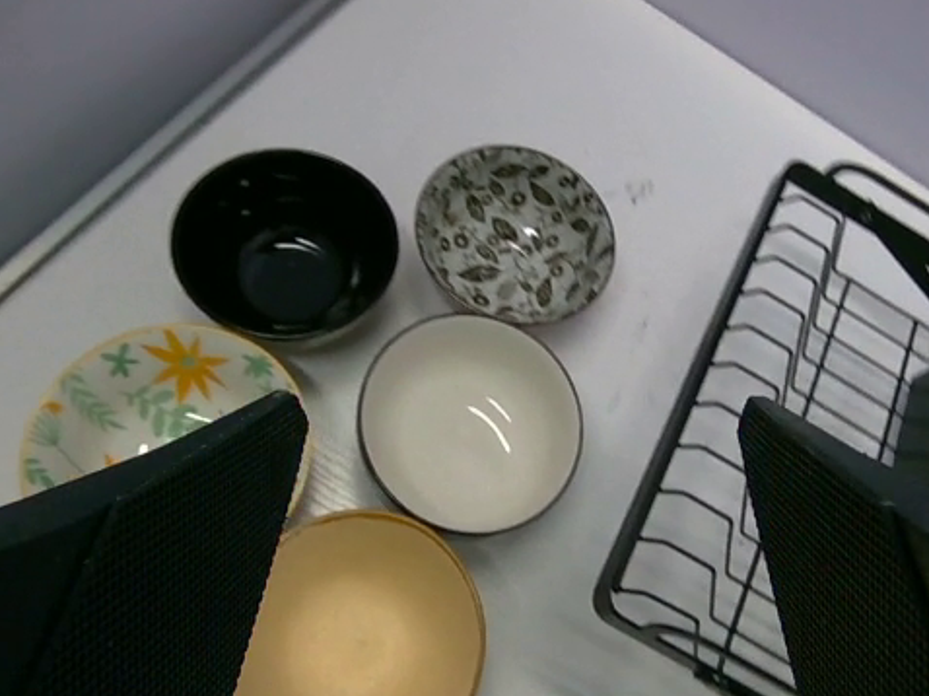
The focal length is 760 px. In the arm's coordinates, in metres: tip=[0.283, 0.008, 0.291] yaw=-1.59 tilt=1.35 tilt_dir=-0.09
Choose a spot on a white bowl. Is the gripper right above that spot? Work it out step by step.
White bowl: pixel (467, 407)
Where the gripper would land: (383, 576)
Gap right in the picture ≈ 0.038 m
Gap up in the picture ≈ 0.095 m
Picture right, in the arm's axes = (cos(yaw), sin(yaw)) = (cos(-1.59), sin(-1.59)) = (-0.019, -1.000)
Picture up, in the arm's axes = (-sin(yaw), cos(yaw)) = (1.000, -0.019)
Move = gap right · picture right + gap up · picture up = 0.038 · (-0.019, -1.000) + 0.095 · (1.000, -0.019) = (0.094, -0.040) m
New position = tip + move = (0.283, 0.008) + (0.094, -0.040) = (0.377, -0.032) m
Length of the move = √(0.094² + (-0.040)²) = 0.102 m
Lined up (within 0.02 m)? 0.102 ≥ 0.02, so no
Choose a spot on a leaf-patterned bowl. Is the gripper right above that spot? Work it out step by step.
Leaf-patterned bowl: pixel (156, 382)
Where the gripper would land: (383, 576)
Gap right in the picture ≈ -0.122 m
Gap up in the picture ≈ 0.088 m
Picture right, in the arm's axes = (cos(yaw), sin(yaw)) = (cos(-1.59), sin(-1.59)) = (-0.019, -1.000)
Picture up, in the arm's axes = (-sin(yaw), cos(yaw)) = (1.000, -0.019)
Move = gap right · picture right + gap up · picture up = -0.122 · (-0.019, -1.000) + 0.088 · (1.000, -0.019) = (0.090, 0.120) m
New position = tip + move = (0.283, 0.008) + (0.090, 0.120) = (0.373, 0.128) m
Length of the move = √(0.090² + 0.120²) = 0.150 m
Lined up (within 0.02 m)? 0.150 ≥ 0.02, so no
